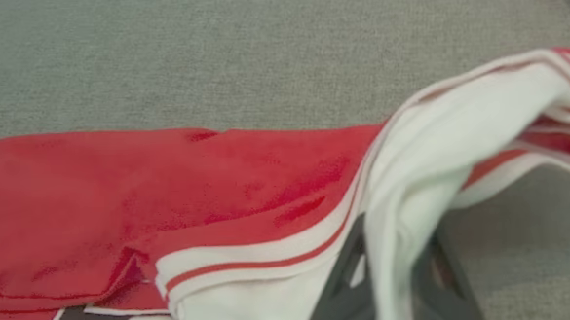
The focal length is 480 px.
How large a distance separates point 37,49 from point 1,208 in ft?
0.411

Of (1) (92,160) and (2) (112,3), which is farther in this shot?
(2) (112,3)

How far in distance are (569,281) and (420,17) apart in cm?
15.0

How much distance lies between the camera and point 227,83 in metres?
0.235

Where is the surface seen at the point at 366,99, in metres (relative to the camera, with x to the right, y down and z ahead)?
(0.035, -0.026, 0.206)

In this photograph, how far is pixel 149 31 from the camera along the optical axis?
0.280 meters

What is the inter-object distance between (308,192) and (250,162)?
2.6cm

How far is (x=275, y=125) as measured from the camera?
0.688 ft

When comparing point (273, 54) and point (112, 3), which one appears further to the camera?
point (112, 3)

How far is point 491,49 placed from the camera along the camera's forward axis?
20.8 centimetres

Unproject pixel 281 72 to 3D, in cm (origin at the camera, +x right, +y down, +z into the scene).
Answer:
(-0.1, -4.0, 23.1)

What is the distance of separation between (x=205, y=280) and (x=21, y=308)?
0.237ft

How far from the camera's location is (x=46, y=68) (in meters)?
0.280

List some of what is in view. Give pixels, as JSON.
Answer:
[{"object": "white cloth", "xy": [464, 147]}]

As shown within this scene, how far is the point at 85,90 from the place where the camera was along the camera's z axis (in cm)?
25.8

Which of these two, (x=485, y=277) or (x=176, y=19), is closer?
(x=485, y=277)

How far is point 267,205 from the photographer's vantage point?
17.0cm

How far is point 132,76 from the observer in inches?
10.10
